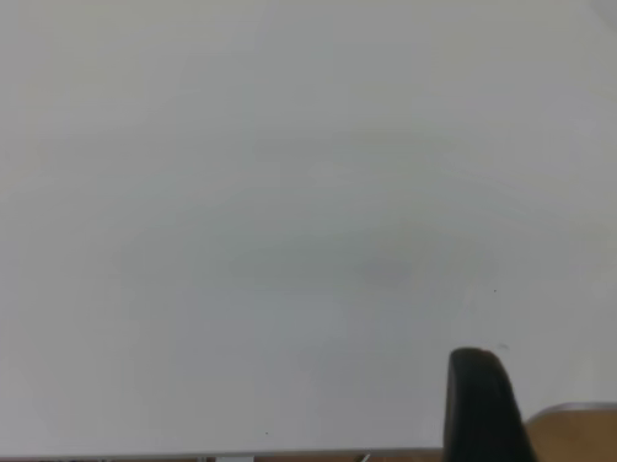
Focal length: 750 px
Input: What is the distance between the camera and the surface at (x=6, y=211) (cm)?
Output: 53.2 cm
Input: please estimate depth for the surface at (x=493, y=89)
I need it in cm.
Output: 54.8 cm
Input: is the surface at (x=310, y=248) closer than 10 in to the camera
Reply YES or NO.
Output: NO
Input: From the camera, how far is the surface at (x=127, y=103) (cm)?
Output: 56.5 cm
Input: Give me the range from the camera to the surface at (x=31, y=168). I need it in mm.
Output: 546 mm
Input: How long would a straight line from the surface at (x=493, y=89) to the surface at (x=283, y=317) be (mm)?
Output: 230 mm
